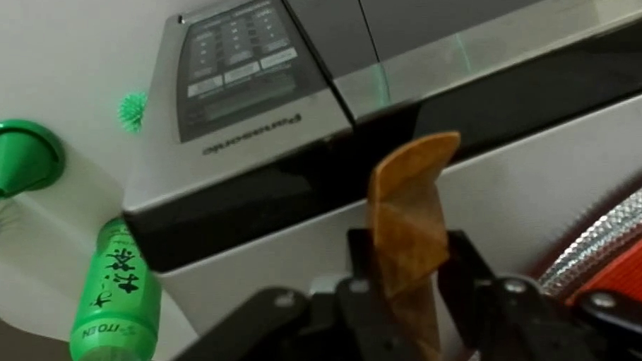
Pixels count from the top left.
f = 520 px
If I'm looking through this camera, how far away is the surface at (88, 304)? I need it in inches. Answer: 16.7
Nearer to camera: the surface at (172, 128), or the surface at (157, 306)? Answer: surface at (172, 128)
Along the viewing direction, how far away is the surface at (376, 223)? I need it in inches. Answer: 5.9
